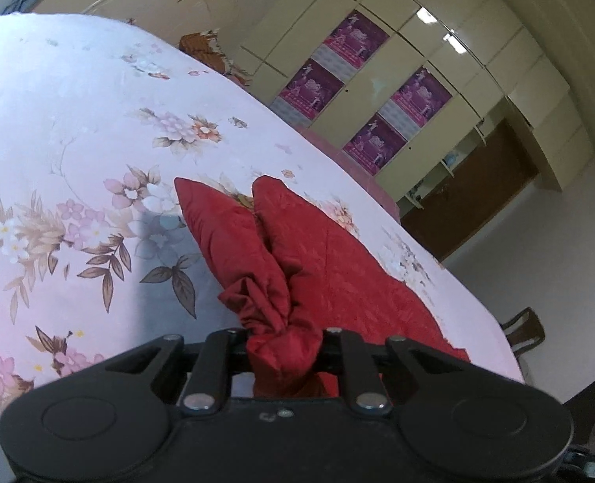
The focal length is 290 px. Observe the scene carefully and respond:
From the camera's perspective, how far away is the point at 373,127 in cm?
236.9

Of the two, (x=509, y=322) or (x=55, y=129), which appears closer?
(x=55, y=129)

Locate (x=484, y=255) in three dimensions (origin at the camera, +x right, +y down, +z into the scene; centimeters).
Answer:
(210.8, 13.7, 286.5)

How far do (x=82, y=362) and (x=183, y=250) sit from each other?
134mm

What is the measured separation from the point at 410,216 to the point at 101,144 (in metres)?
3.235

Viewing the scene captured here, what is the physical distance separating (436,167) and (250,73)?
2033 millimetres

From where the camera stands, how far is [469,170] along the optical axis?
2723 mm

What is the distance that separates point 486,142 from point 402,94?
3.775 feet

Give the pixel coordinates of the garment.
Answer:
(313, 257)

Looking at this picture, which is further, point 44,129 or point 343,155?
point 343,155

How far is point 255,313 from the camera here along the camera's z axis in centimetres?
11.9

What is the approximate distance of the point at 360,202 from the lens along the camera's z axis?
26.56 inches

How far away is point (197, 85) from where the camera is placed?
20.81 inches

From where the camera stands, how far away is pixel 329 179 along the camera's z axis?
0.637 meters

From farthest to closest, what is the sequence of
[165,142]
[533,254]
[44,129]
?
1. [533,254]
2. [165,142]
3. [44,129]

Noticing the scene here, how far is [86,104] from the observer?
26.4cm

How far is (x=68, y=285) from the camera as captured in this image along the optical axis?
14.9 cm

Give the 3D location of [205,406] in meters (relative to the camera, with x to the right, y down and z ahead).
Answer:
(-0.021, 0.038, 0.058)

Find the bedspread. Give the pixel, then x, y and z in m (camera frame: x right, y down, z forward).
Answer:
(77,158), at (-0.204, -0.079, 0.213)

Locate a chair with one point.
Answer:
[525, 331]
